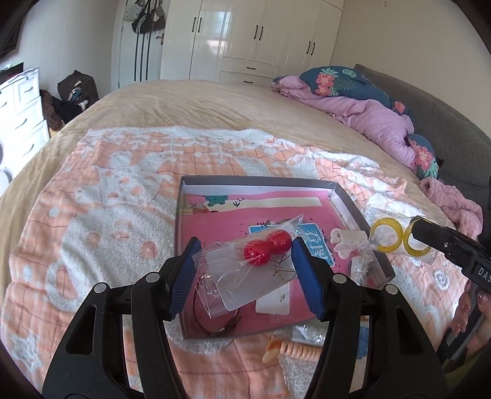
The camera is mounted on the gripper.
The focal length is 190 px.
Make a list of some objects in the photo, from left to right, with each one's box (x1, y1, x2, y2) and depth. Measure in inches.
pink cardboard box: [175, 176, 395, 339], 11.3 in
blue card: [249, 223, 335, 267], 11.0 in
orange spiral hair tie: [262, 336, 322, 364], 5.7 in
white hair claw clip: [331, 228, 368, 259], 9.5 in

